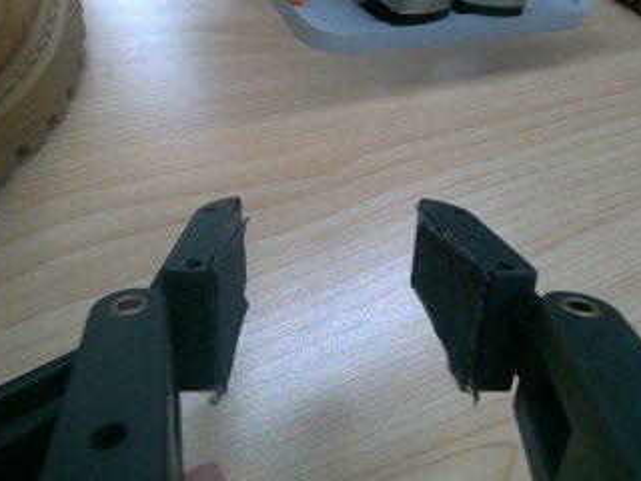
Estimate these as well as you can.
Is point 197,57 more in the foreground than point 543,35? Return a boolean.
true
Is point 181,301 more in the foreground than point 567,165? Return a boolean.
true
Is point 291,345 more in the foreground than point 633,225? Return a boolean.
true
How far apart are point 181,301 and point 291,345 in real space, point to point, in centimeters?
7.2
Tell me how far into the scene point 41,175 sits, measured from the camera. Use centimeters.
16.0
